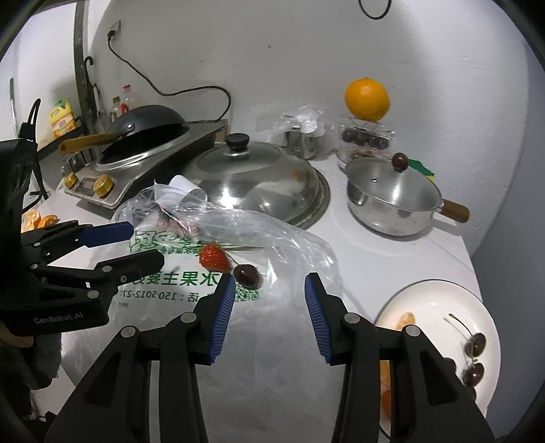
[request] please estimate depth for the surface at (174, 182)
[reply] 10.9 inches
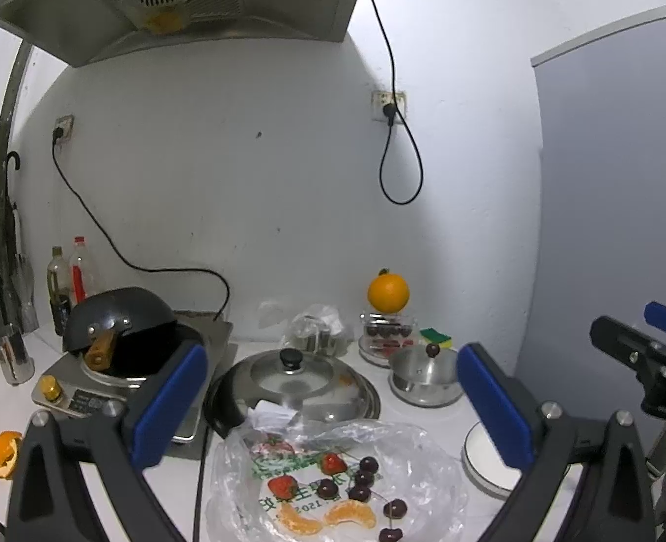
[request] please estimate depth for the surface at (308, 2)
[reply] 18.6 inches
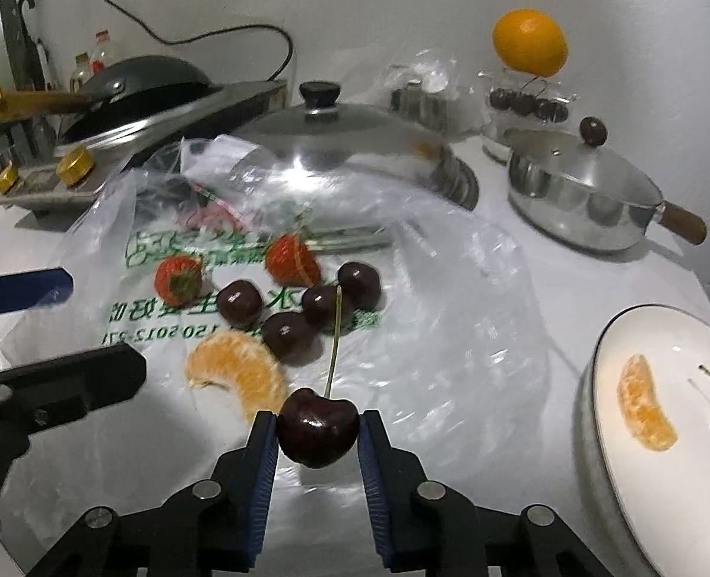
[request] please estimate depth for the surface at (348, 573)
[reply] 4.3 inches
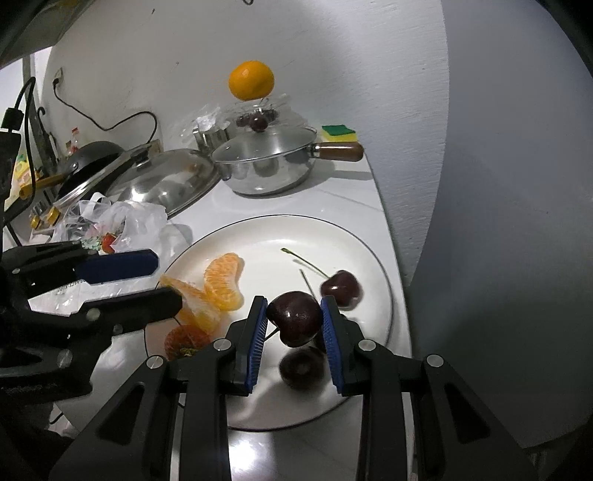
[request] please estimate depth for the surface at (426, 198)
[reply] 24.3 inches
